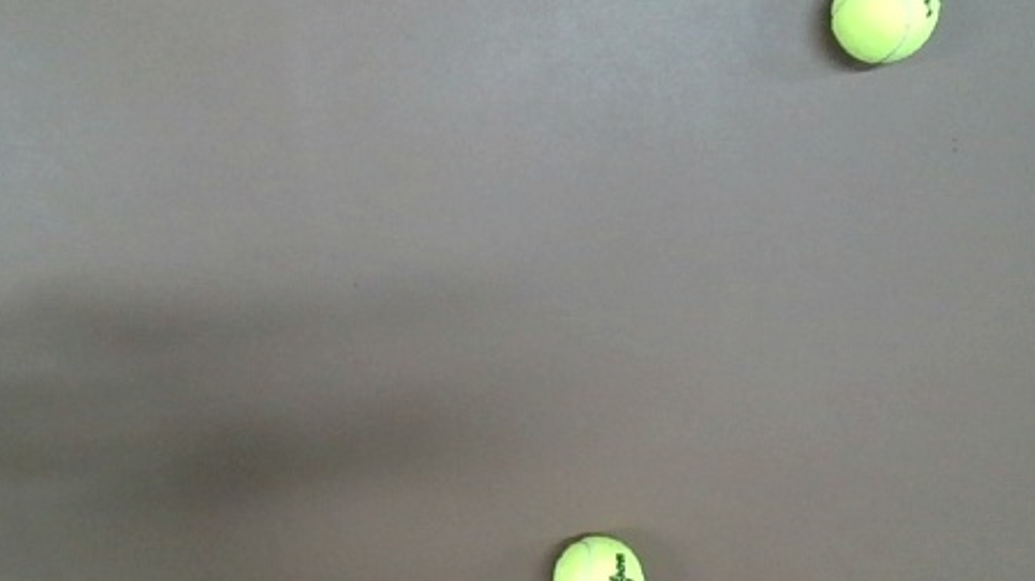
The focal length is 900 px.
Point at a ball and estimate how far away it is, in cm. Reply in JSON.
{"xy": [885, 5], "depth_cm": 57.7}
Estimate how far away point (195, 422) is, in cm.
69.5
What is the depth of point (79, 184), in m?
0.664
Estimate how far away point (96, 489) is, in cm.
70.6
